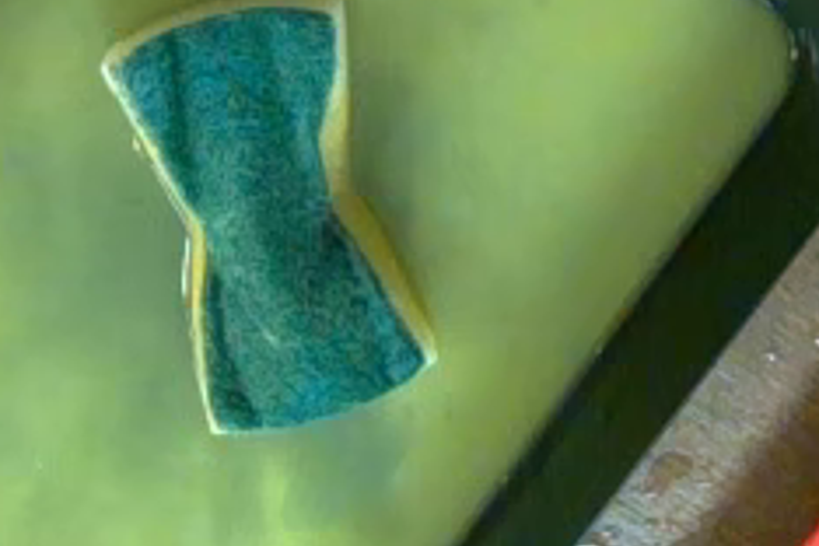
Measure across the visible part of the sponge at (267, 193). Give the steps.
Actual size ≈ 9.2 cm
Edges: (213, 4), (330, 414)
Size in pixels = √((330 - 213)² + (414 - 4)²) = 426 px
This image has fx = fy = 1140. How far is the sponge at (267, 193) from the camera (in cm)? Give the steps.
Depth = focal length × actual size / size in pixels = 1140 × 9.2 / 426 = 24.6 cm
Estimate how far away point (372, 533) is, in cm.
28.3
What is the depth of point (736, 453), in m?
0.284
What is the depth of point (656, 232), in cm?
27.2
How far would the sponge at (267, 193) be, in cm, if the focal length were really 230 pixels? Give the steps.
Depth = focal length × actual size / size in pixels = 230 × 9.2 / 426 = 5.0 cm
